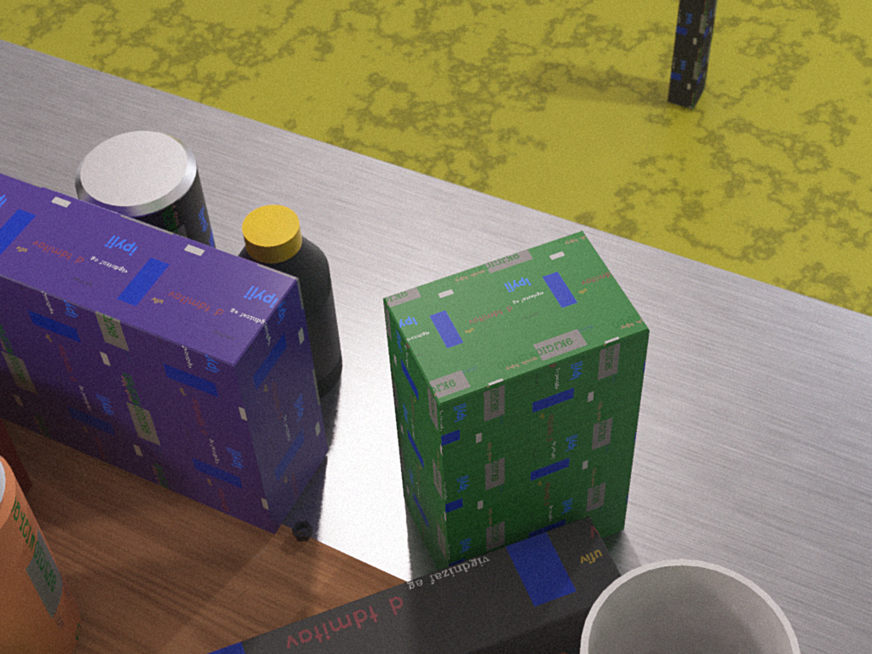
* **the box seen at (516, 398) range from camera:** 0.61 m.
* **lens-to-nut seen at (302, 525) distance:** 0.75 m.
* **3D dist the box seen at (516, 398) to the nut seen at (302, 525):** 0.19 m.
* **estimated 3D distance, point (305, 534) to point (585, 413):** 0.18 m.
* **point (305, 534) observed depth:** 0.74 m.
